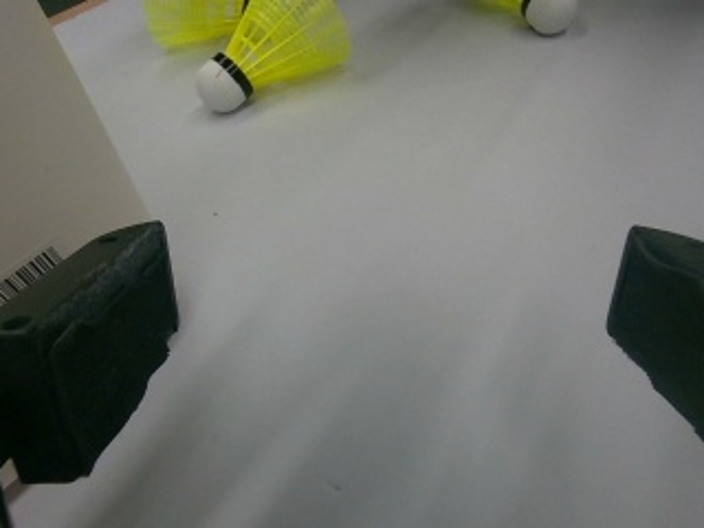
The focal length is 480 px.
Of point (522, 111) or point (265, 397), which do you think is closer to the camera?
point (265, 397)

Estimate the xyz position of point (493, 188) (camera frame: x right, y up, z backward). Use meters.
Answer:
(0.058, 0.031, -0.193)

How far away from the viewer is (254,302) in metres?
0.17

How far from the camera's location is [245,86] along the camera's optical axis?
0.25m

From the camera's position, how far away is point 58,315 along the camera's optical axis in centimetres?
6.4

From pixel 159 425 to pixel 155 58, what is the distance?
27.4 centimetres

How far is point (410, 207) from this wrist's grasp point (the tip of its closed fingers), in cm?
8.4

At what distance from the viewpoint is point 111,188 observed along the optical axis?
0.404 feet

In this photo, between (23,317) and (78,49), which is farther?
(78,49)

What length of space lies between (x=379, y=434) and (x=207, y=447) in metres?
0.05

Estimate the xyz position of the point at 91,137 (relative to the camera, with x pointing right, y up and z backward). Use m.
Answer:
(-0.063, 0.031, -0.116)

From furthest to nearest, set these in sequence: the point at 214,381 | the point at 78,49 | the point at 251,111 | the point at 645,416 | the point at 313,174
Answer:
the point at 78,49
the point at 251,111
the point at 313,174
the point at 214,381
the point at 645,416

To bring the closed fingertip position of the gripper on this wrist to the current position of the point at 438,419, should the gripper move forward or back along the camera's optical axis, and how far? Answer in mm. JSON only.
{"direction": "forward", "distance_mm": 20}

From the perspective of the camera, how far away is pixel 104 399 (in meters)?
0.07

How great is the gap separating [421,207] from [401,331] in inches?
2.32

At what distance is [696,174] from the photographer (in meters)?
0.18

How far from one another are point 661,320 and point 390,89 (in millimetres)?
208

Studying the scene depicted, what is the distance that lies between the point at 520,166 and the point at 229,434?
15.3cm

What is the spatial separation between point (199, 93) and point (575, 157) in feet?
0.61

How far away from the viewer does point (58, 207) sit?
109 millimetres

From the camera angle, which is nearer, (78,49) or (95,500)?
(95,500)

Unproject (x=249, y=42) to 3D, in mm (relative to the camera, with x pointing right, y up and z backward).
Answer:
(-53, 115, -249)

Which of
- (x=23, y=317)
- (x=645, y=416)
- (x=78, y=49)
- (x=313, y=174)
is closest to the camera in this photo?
(x=23, y=317)

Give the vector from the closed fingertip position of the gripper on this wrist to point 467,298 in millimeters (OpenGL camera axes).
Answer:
(27, -9, -46)

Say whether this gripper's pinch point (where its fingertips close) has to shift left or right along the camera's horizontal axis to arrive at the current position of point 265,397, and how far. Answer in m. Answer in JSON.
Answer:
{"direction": "left", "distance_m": 0.037}

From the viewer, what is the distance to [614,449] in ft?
0.39

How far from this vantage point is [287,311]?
0.16 meters
